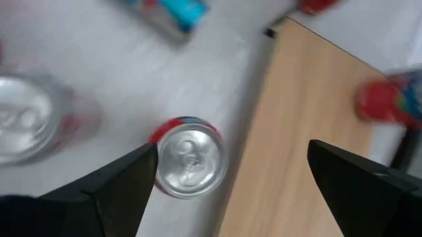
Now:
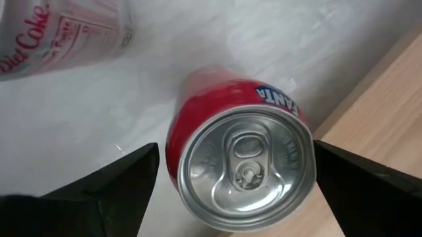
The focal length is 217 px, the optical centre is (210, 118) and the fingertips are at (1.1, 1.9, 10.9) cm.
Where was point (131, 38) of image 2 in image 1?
[100, 125]
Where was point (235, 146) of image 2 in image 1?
[179, 149]
